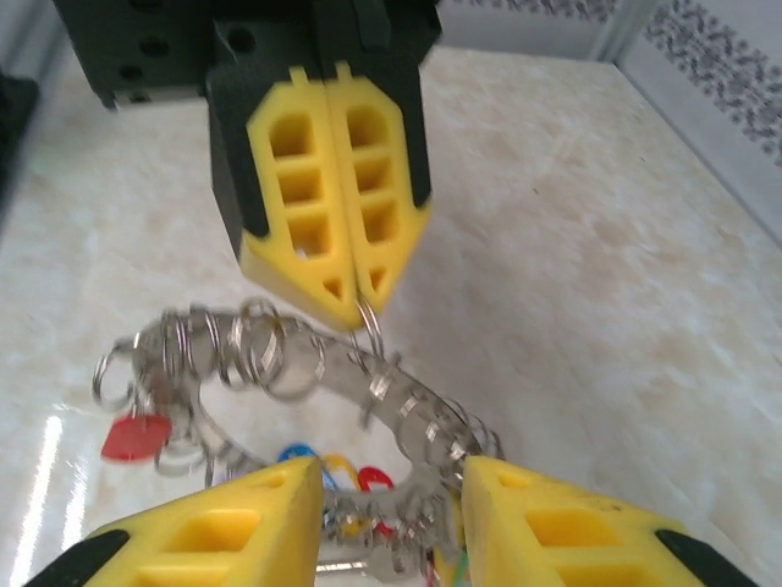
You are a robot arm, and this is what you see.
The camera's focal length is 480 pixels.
> Which way to the red-tagged key near (370, 473) from the tool tip, left or right? Answer in a sentence.
The answer is left.
> How far forward is the red-tagged key near (370, 473), measured from the fingertips along where the gripper points? [centimetres] Answer in a sentence.
I'd say 14 centimeters.
